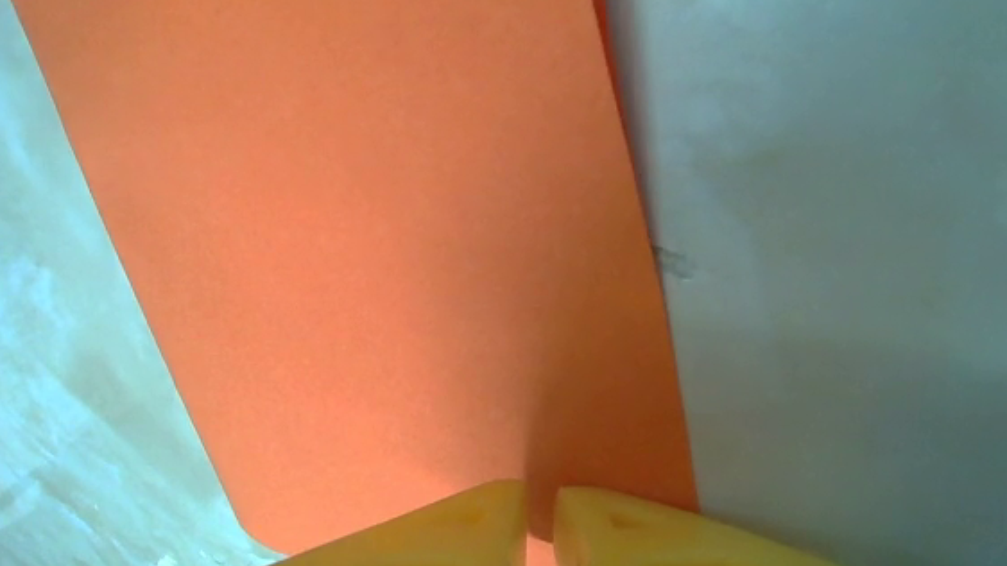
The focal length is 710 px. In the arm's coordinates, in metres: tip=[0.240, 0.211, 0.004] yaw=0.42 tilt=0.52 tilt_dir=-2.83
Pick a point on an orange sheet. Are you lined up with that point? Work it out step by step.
Orange sheet: pixel (310, 24)
Spot straight below the gripper: (553, 512)
Gap right in the image ≈ -0.026 m
Gap up in the image ≈ 0.061 m
Image right, in the arm's axes = (cos(yaw), sin(yaw)) = (cos(0.42), sin(0.42)) = (0.913, 0.408)
Image up, in the arm's axes = (-sin(yaw), cos(yaw)) = (-0.408, 0.913)
Move = gap right * image right + gap up * image up = -0.026 * (0.913, 0.408) + 0.061 * (-0.408, 0.913) = (-0.049, 0.045) m
Target = tip + move = (0.240, 0.211) + (-0.049, 0.045) = (0.191, 0.256) m
Distance to move = sqrt((-0.049)^2 + 0.045^2) = 0.067 m
Lined up (within 0.02 m)? 0.067 >= 0.02, so no
